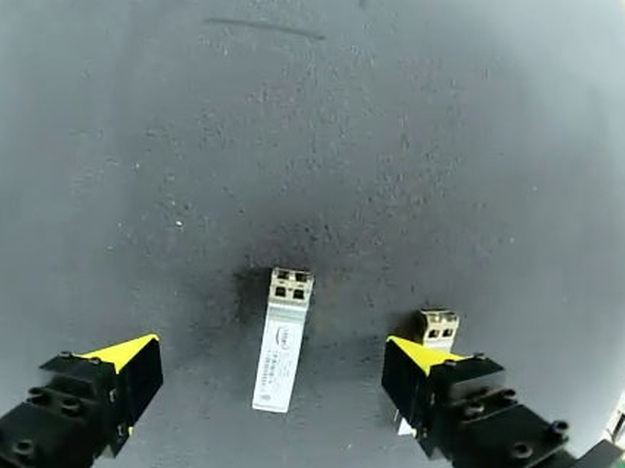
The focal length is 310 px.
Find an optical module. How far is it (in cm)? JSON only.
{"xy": [280, 339], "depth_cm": 10.5}
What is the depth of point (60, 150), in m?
0.119
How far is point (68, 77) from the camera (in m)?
0.118
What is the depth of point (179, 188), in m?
0.116
